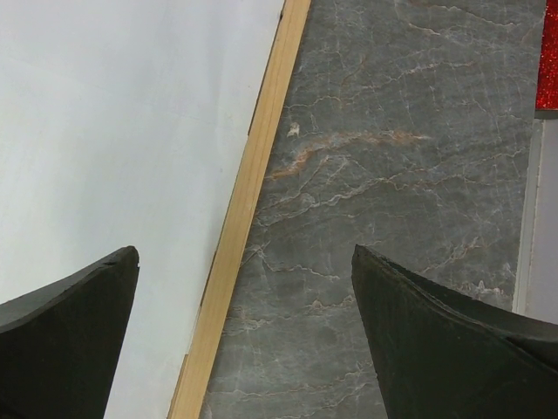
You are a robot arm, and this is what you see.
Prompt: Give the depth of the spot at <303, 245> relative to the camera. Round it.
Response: ~25 cm

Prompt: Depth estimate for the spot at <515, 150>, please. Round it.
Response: ~30 cm

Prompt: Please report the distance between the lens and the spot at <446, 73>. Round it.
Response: ~29 cm

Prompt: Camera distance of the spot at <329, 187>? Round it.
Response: ~26 cm

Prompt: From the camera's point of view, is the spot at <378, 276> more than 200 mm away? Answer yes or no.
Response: No

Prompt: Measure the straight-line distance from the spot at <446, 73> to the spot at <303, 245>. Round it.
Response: ~17 cm

